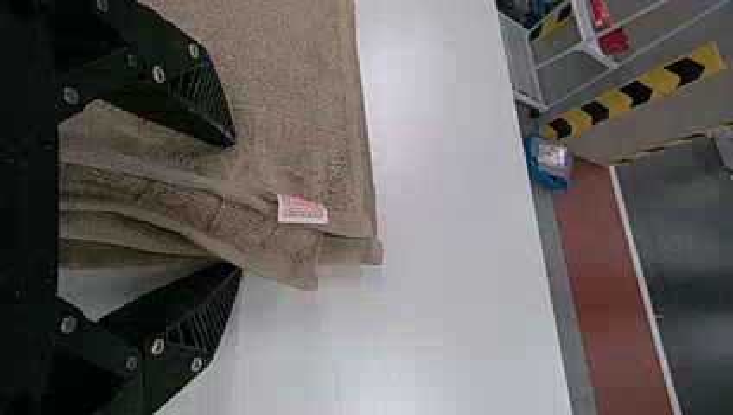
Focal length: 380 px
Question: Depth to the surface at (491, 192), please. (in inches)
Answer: Roughly 13.4in

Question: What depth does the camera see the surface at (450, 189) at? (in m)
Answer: Roughly 0.313m

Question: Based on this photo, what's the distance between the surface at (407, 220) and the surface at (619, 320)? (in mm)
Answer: Roughly 2514mm

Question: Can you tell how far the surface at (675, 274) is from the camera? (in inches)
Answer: Roughly 114.5in

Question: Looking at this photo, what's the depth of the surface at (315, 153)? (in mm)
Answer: Roughly 237mm

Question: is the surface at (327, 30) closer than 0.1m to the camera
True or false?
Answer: False

